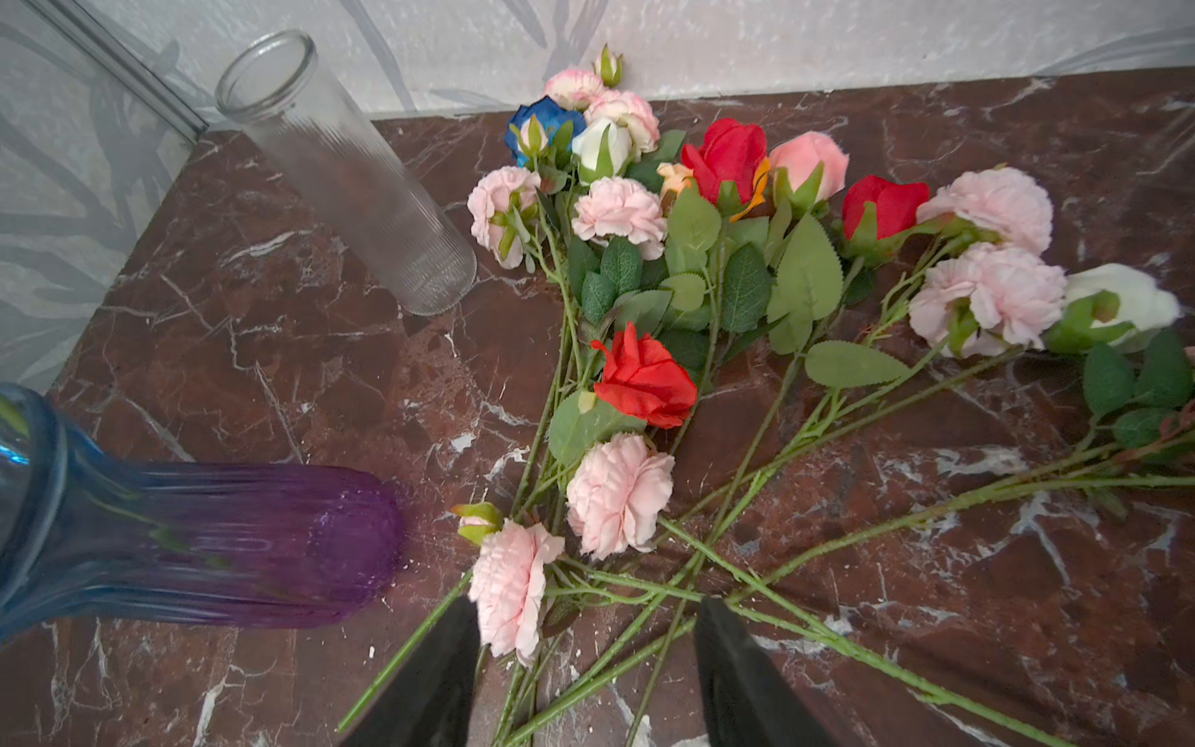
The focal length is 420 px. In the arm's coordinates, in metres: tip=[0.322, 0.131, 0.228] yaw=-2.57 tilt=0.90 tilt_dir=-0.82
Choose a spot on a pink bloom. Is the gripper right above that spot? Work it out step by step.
Pink bloom: pixel (620, 486)
Where the gripper would land: (649, 588)
Gap right in the image ≈ -0.010 m
Gap up in the image ≈ 0.054 m
Image right, in the arm's axes = (cos(yaw), sin(yaw)) = (cos(-2.57), sin(-2.57)) = (-0.841, -0.541)
Image up, in the arm's axes = (-sin(yaw), cos(yaw)) = (0.541, -0.841)
Move = gap right × image right + gap up × image up = -0.010 × (-0.841, -0.541) + 0.054 × (0.541, -0.841) = (0.038, -0.040) m
Goal = tip + move = (0.322, 0.131) + (0.038, -0.040) = (0.360, 0.091) m
Distance to move = √(0.038² + (-0.040)²) = 0.055 m
Lined up (within 0.02 m)? 0.055 ≥ 0.02, so no
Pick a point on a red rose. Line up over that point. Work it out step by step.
Red rose: pixel (732, 154)
Where the gripper would land: (649, 588)
Gap right in the image ≈ 0.082 m
Gap up in the image ≈ 0.257 m
Image right, in the arm's axes = (cos(yaw), sin(yaw)) = (cos(-2.57), sin(-2.57)) = (-0.841, -0.541)
Image up, in the arm's axes = (-sin(yaw), cos(yaw)) = (0.541, -0.841)
Move = gap right × image right + gap up × image up = 0.082 × (-0.841, -0.541) + 0.257 × (0.541, -0.841) = (0.070, -0.260) m
Goal = tip + move = (0.322, 0.131) + (0.070, -0.260) = (0.392, -0.129) m
Distance to move = √(0.070² + (-0.260)²) = 0.269 m
Already lined up (within 0.02 m)? 0.269 ≥ 0.02, so no
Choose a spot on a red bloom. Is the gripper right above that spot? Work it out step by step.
Red bloom: pixel (645, 385)
Where the gripper would land: (649, 588)
Gap right in the image ≈ 0.009 m
Gap up in the image ≈ 0.117 m
Image right, in the arm's axes = (cos(yaw), sin(yaw)) = (cos(-2.57), sin(-2.57)) = (-0.841, -0.541)
Image up, in the arm's axes = (-sin(yaw), cos(yaw)) = (0.541, -0.841)
Move = gap right × image right + gap up × image up = 0.009 × (-0.841, -0.541) + 0.117 × (0.541, -0.841) = (0.056, -0.103) m
Goal = tip + move = (0.322, 0.131) + (0.056, -0.103) = (0.378, 0.028) m
Distance to move = √(0.056² + (-0.103)²) = 0.117 m
Lined up (within 0.02 m)? 0.117 ≥ 0.02, so no
